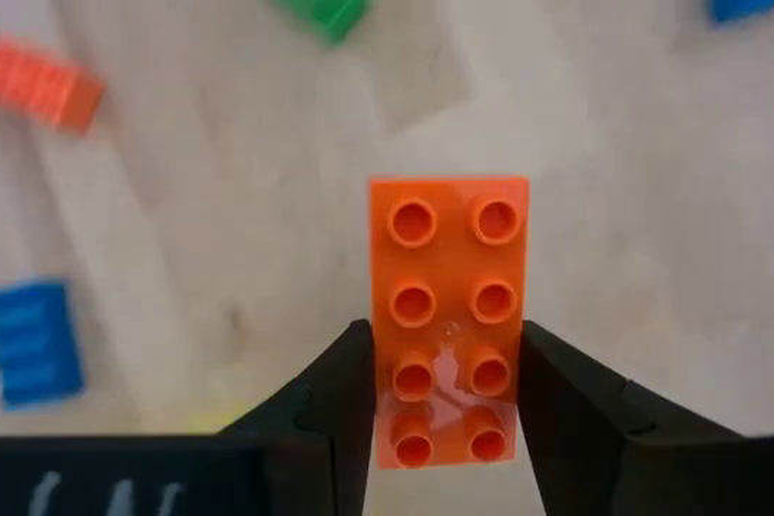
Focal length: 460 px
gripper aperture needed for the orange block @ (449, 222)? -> 1.2 in
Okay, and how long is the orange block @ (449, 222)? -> 2.3 in
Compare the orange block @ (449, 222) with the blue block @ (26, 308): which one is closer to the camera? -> The orange block
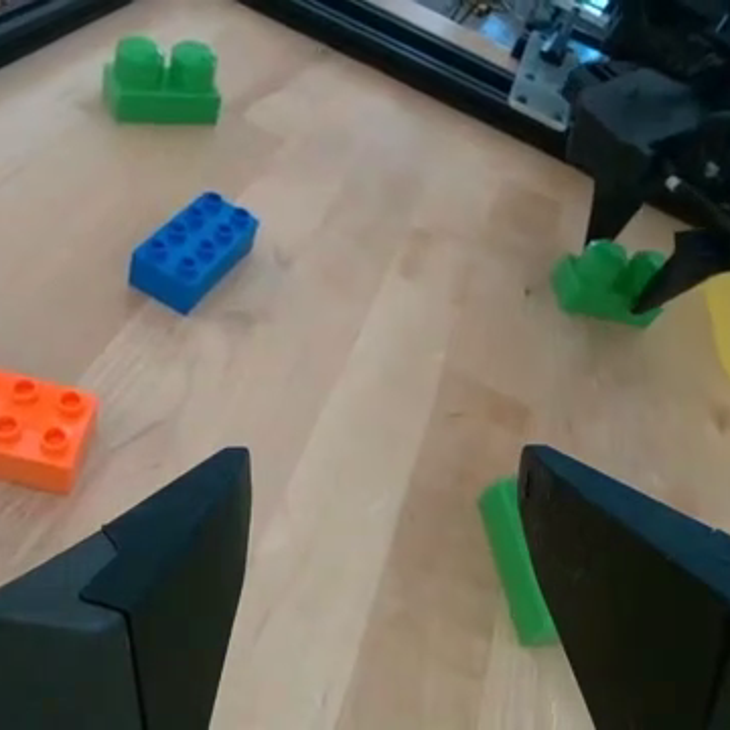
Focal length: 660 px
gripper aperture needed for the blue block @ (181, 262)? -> 1.3 in
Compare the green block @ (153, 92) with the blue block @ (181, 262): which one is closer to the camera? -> The blue block
